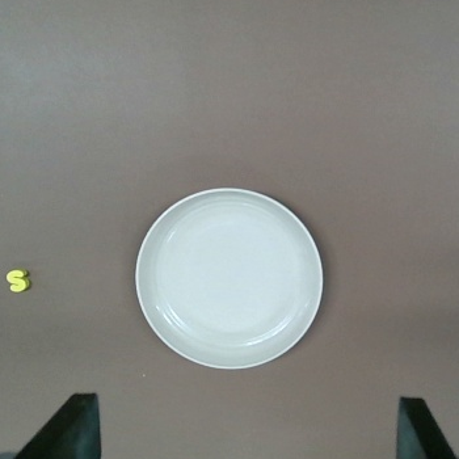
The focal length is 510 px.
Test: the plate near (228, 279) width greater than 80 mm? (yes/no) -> Yes.
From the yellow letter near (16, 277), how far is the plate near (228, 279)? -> Around 237 mm.
